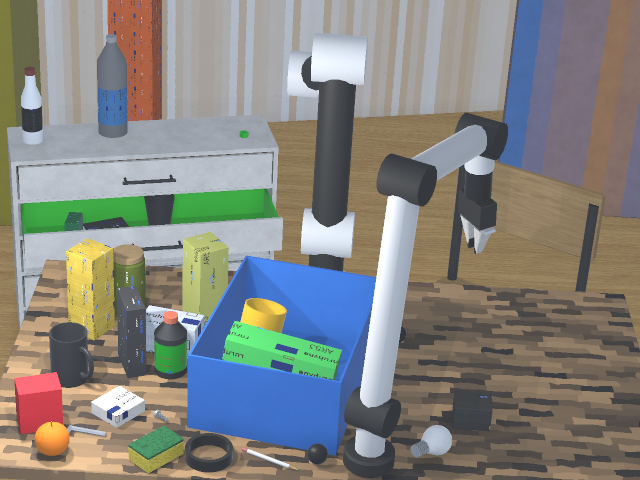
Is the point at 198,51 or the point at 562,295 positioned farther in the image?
the point at 198,51

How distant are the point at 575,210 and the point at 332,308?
100.8 cm

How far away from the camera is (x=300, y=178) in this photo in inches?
226.39

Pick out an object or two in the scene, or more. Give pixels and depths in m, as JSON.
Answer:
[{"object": "mug", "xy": [70, 354], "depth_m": 2.993}, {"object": "box", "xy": [131, 331], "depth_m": 3.019}]

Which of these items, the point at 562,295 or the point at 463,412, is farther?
the point at 562,295

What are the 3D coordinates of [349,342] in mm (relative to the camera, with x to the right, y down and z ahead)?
(64, 221, 3225)

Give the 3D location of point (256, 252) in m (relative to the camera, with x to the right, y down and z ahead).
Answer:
(-0.198, 0.039, 4.678)

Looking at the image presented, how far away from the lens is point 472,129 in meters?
2.840

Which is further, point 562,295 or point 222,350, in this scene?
point 562,295

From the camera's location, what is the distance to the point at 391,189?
2.606 metres

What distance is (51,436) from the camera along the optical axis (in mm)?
2803

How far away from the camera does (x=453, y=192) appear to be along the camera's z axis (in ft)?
18.747

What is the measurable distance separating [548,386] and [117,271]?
0.946 meters

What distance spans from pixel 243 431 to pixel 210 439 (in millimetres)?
68

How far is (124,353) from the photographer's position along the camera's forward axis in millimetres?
3070

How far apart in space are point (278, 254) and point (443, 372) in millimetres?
2136

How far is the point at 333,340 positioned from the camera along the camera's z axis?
10.592 feet

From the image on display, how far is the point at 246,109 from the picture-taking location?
612.8 centimetres
